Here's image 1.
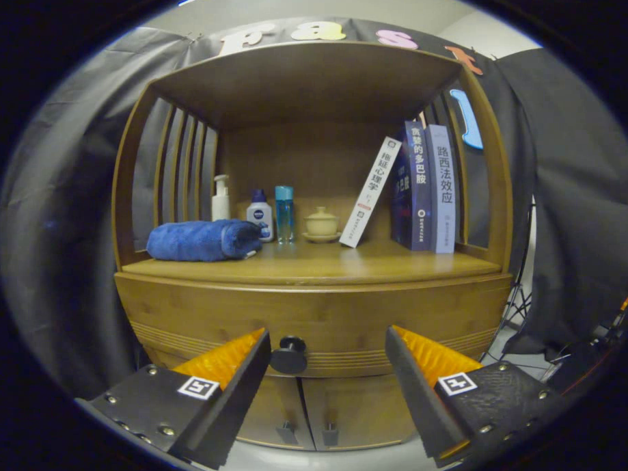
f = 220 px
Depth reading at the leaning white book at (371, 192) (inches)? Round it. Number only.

16

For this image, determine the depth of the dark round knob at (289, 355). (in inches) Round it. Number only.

8

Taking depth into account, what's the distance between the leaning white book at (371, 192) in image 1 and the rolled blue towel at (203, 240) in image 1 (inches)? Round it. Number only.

12

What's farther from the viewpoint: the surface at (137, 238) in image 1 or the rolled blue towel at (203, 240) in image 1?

surface at (137, 238) in image 1

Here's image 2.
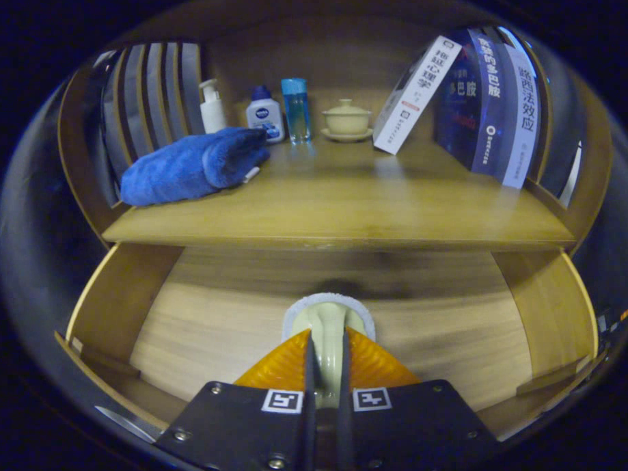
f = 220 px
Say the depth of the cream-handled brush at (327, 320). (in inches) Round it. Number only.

6

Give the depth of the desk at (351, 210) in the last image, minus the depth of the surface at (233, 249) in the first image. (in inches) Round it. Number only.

-5

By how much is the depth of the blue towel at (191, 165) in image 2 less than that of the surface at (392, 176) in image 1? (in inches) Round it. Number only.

12

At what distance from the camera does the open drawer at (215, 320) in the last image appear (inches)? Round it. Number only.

9

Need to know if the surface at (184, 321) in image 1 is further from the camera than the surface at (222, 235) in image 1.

no

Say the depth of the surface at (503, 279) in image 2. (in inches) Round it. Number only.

9

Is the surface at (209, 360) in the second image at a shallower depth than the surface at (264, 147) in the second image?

yes

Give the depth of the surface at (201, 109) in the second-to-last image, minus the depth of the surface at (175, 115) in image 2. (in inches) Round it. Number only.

4

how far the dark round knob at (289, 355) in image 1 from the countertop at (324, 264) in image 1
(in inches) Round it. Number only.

6

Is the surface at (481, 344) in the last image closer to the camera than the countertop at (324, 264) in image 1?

yes

